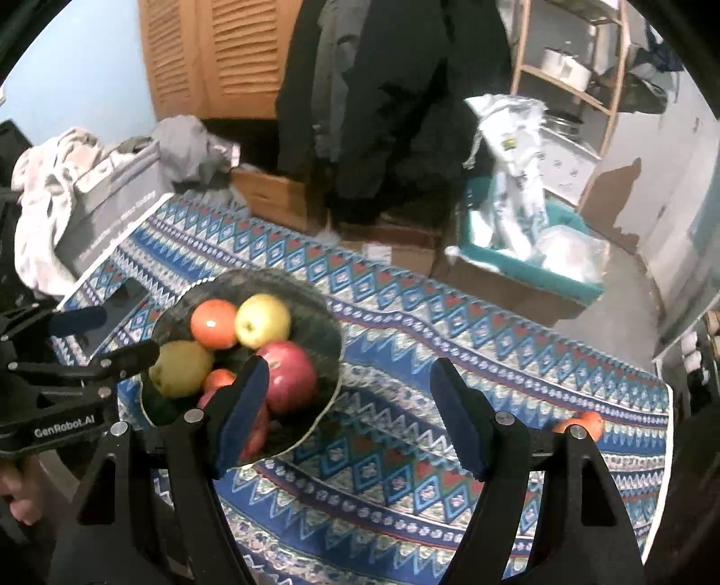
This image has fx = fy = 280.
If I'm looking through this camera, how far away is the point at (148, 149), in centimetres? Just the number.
42.1

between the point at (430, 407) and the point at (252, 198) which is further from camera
point at (252, 198)

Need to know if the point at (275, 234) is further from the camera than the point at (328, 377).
yes

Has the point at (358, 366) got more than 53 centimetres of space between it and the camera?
no

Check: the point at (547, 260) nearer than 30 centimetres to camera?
no

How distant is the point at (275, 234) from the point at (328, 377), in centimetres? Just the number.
25.0

